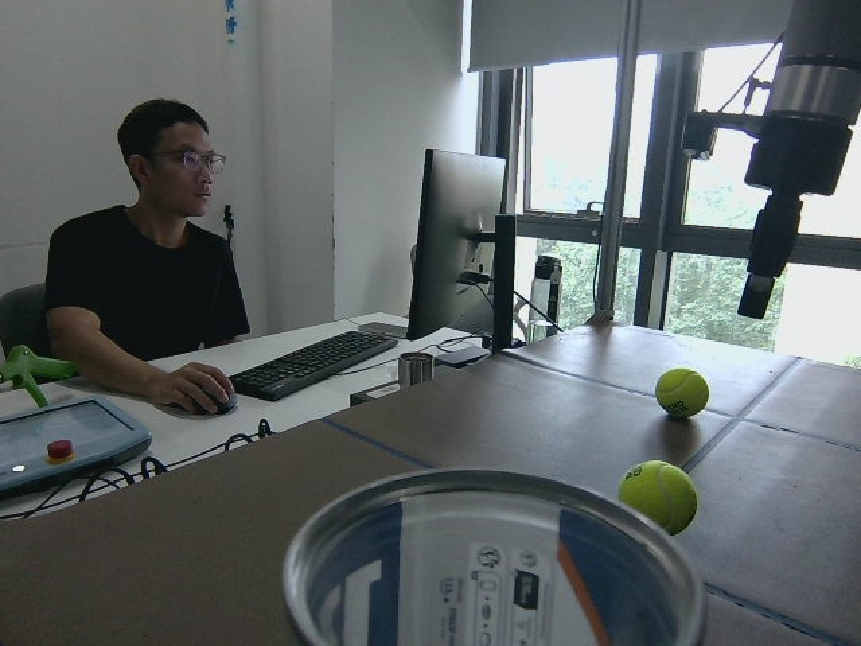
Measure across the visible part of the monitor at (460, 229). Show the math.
Physical size ≈ 32.3 cm
Opposite edges: (451, 326), (468, 154)
Size in pixels = √((468 - 451)² + (326 - 154)²) = 173 px
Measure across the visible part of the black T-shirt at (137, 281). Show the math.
Physical size ≈ 42.0 cm
Opposite edges: (46, 303), (231, 260)
Size in pixels = √((231 - 46)² + (303 - 260)²) = 190 px
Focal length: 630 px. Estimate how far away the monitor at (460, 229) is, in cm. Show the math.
Distance from the camera = focal length × physical size / size in pixels = 630 × 32.3 / 173 = 117.6 cm
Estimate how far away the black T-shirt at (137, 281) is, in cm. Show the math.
Distance from the camera = focal length × physical size / size in pixels = 630 × 42.0 / 190 = 139.3 cm
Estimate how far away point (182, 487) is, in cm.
62.6
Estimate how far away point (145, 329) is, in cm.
137.7
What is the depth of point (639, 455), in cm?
72.9
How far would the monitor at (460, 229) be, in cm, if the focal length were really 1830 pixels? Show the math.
Distance from the camera = focal length × physical size / size in pixels = 1830 × 32.3 / 173 = 341.7 cm
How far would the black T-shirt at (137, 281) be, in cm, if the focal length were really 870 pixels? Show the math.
Distance from the camera = focal length × physical size / size in pixels = 870 × 42.0 / 190 = 192.3 cm
